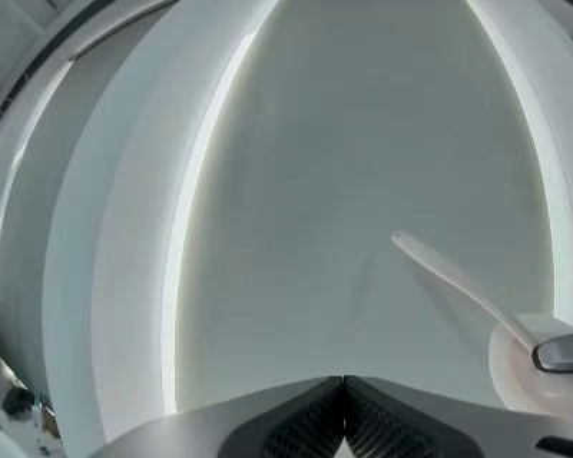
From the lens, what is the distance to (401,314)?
310mm

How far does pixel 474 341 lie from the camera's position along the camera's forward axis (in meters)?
0.255

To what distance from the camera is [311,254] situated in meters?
0.381

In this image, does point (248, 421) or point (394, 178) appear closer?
point (248, 421)

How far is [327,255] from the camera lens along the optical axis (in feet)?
1.223

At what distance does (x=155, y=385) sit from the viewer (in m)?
0.376

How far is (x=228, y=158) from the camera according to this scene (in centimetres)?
48.8

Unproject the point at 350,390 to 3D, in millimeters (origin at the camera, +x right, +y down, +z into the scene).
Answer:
(25, 72, 77)

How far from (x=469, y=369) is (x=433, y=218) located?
0.298m

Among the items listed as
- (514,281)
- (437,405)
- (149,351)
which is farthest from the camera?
(149,351)

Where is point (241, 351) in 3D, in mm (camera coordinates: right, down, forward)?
(-93, 222, 369)

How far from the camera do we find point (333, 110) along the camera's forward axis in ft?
1.503

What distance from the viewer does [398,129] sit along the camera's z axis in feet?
1.338

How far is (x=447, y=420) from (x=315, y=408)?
0.164 feet

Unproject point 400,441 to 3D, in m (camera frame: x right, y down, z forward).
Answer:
(0.035, 0.072, 0.044)

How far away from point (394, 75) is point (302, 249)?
490mm

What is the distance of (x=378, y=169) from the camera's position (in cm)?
39.2

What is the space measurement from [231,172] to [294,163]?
135 mm

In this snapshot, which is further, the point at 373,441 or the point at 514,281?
the point at 514,281

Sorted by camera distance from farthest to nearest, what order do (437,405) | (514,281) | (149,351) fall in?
(149,351), (514,281), (437,405)

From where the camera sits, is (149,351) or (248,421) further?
(149,351)

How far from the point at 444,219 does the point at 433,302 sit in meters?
0.158

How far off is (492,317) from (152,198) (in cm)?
69.9
